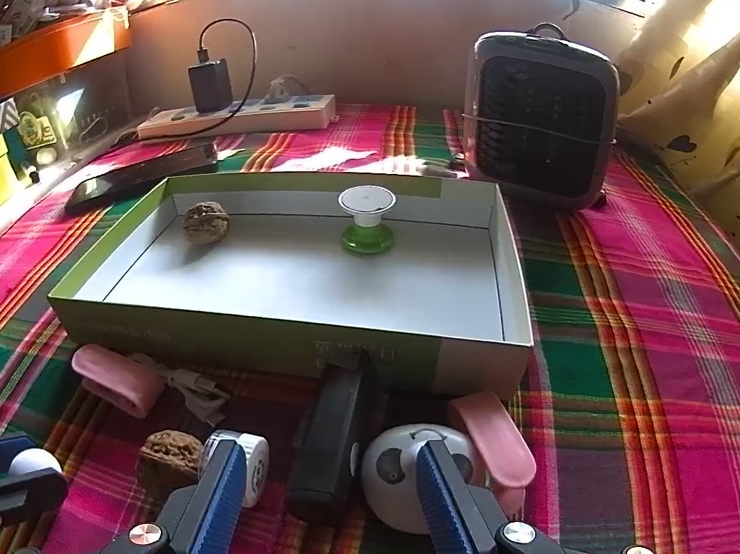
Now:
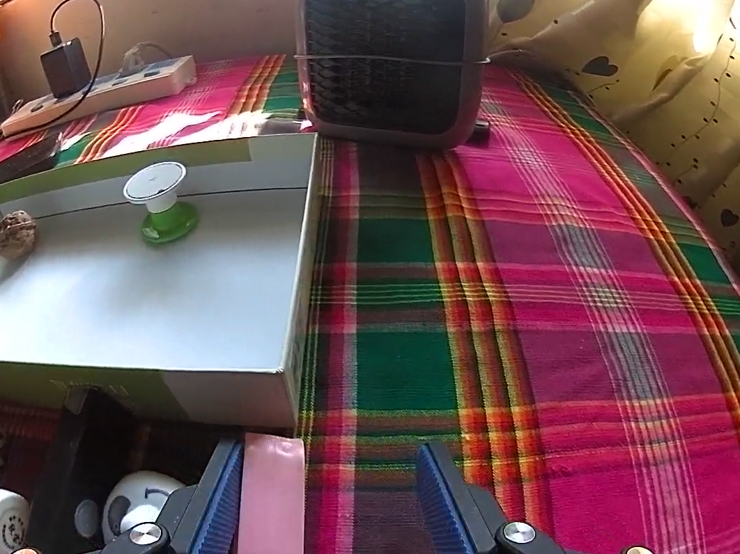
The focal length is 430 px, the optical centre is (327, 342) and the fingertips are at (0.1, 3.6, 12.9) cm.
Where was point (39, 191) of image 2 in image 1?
[221, 189]
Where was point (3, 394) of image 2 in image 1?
[215, 357]
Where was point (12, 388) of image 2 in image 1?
[240, 350]
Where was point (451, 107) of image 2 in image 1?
[586, 177]
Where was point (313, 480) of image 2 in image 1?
[526, 438]
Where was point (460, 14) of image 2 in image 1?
[600, 101]
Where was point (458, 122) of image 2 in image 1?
[590, 189]
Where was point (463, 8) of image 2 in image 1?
[603, 97]
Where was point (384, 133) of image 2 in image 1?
[533, 191]
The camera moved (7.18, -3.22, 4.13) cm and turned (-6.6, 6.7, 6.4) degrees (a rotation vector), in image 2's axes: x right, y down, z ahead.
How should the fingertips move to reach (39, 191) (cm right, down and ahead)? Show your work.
Match in image 1: (221, 189)
Lens distortion: too large to triangulate
Depth: about 22.4 cm
Right of the camera: about -19.0 cm
Down from the camera: about -10.0 cm
Offset = (right, down, depth) - fingertips = (-19.0, -10.0, 22.4) - (0.1, 3.6, 12.9) = (-19.1, -13.6, 9.5) cm
Between the fingers? no
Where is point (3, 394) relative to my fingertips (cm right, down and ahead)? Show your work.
Match in image 1: (215, 357)
Lens distortion: too large to triangulate
Depth: about 14.4 cm
Right of the camera: about -13.8 cm
Down from the camera: about 2.2 cm
Offset = (right, down, depth) - fingertips = (-13.8, 2.2, 14.4) - (0.1, 3.6, 12.9) = (-13.9, -1.4, 1.5) cm
Between the fingers? no
